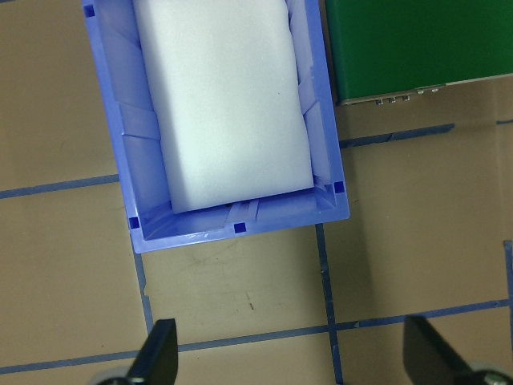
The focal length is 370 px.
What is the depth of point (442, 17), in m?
0.40
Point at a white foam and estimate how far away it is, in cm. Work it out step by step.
Position in the image: (220, 59)
Edge pixels: (154, 106), (296, 81)
Size in pixels = sqrt((296 - 154)**2 + (106 - 81)**2) = 144 px
Real size ~ 17.6 cm
Distance = focal length * real size / size in pixels = 370 * 17.6 / 144 = 45.2 cm
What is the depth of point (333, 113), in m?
0.35
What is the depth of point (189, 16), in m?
0.43
